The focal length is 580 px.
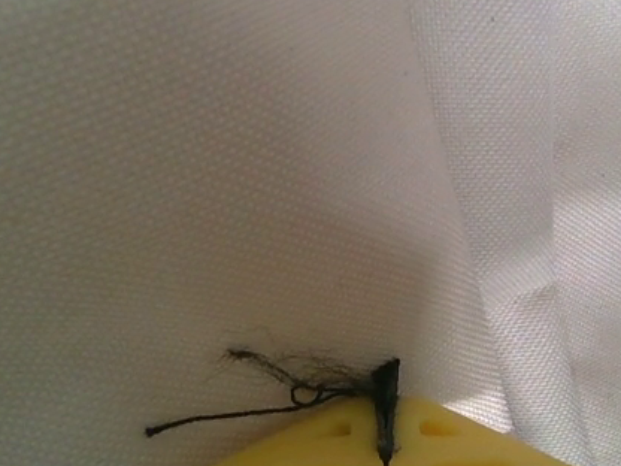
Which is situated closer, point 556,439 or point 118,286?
point 118,286

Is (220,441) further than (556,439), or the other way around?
(556,439)

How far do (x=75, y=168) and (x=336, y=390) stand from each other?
4.7 cm

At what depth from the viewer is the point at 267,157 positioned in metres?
0.07

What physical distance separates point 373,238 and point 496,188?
0.03m

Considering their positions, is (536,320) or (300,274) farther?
(536,320)

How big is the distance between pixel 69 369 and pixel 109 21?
39 millimetres

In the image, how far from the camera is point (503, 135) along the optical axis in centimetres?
9.7

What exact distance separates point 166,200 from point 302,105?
0.02 m

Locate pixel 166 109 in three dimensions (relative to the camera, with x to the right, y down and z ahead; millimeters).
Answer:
(-16, -14, 66)

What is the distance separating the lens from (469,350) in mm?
94

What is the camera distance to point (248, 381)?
0.262ft

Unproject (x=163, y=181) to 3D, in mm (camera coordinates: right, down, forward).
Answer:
(-17, -6, 68)

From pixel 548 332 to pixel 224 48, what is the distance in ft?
0.28

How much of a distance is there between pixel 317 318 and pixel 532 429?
0.06m

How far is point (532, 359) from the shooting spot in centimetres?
11.1

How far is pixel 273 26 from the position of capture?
70 mm

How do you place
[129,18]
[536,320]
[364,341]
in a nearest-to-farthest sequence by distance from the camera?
1. [129,18]
2. [364,341]
3. [536,320]

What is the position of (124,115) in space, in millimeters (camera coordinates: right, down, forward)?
(-20, -13, 65)

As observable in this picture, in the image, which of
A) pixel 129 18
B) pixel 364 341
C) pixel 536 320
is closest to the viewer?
pixel 129 18

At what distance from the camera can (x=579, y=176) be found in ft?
0.36

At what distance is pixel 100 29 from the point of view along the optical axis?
62 mm

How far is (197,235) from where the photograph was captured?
71 millimetres
